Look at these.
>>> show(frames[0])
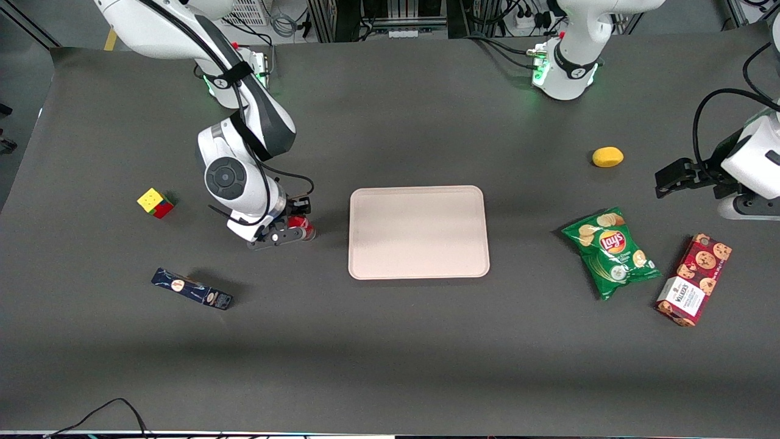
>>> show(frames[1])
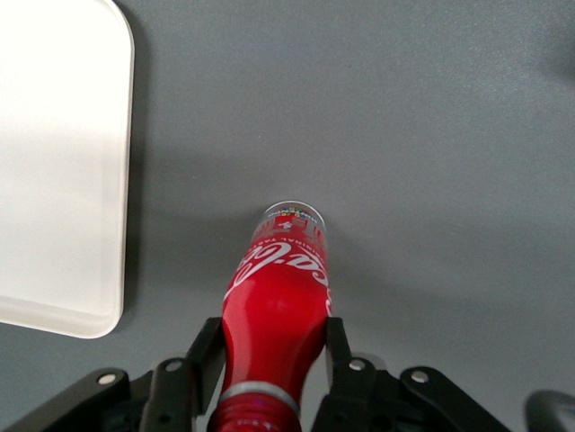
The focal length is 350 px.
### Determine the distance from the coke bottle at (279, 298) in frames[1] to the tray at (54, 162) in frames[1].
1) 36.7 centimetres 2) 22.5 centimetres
2

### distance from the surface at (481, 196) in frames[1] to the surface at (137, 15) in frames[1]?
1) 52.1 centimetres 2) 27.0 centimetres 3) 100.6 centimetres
2

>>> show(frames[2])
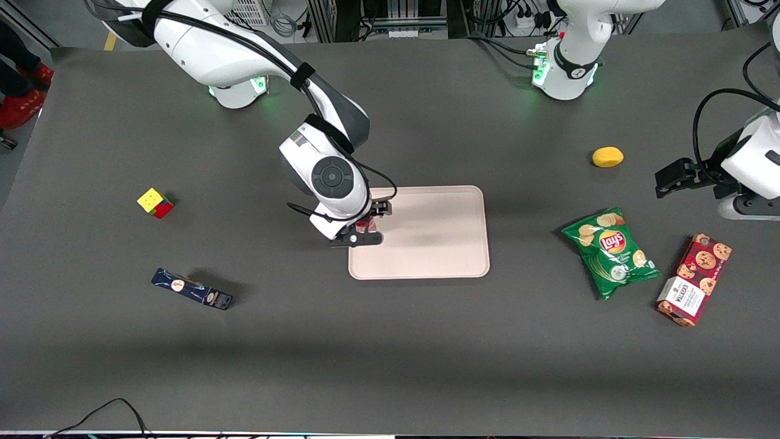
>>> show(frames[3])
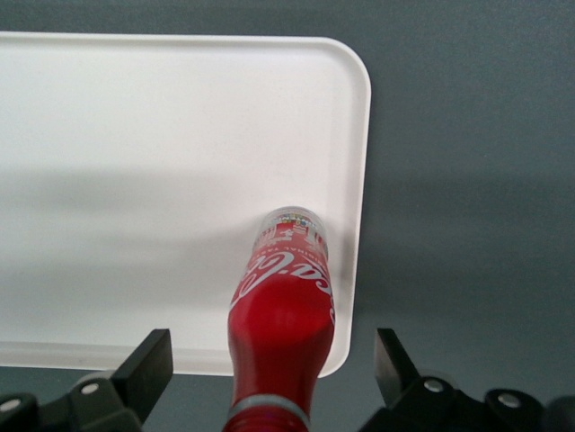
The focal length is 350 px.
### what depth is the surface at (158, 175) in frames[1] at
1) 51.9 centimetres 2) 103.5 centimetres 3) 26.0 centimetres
3

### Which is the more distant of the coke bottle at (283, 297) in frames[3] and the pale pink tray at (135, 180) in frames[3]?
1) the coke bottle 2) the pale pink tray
2

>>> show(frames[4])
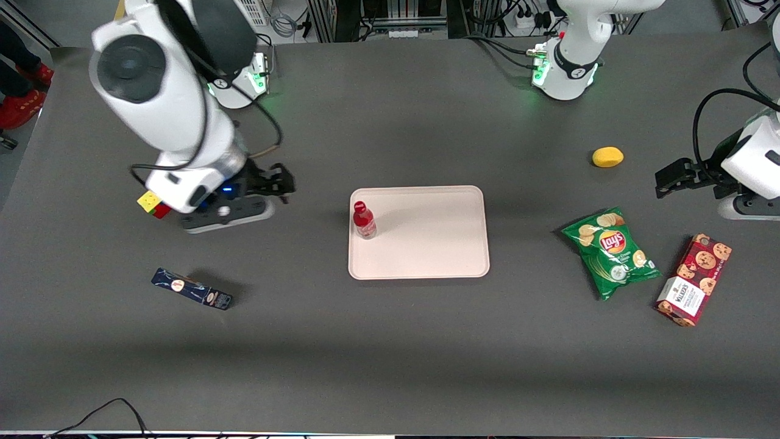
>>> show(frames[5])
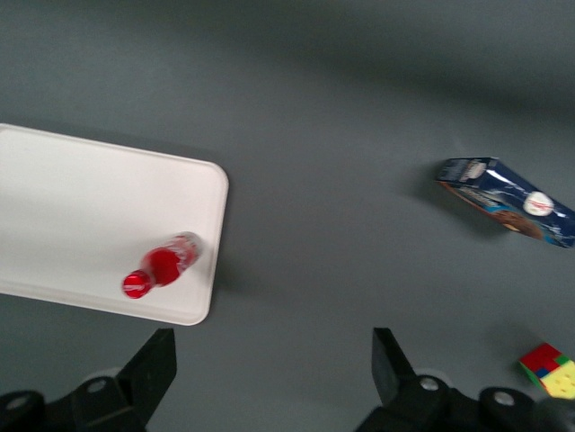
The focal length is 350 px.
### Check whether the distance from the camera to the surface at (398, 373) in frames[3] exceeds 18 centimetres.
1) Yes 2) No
2

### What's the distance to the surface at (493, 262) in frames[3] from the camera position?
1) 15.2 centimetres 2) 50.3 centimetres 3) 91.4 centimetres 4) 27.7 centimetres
4

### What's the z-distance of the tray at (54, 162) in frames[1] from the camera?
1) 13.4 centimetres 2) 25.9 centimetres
2

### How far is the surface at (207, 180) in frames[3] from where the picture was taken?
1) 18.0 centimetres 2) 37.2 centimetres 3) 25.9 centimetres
3

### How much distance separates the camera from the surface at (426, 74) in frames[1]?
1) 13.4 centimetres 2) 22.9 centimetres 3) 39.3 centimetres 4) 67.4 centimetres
2

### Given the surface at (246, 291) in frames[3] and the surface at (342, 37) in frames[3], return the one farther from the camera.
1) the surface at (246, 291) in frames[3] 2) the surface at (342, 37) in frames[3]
2

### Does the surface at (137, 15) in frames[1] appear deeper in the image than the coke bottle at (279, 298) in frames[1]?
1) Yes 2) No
1

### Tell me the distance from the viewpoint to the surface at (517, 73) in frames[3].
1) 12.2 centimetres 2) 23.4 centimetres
2

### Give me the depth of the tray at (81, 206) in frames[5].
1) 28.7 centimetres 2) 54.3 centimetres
2

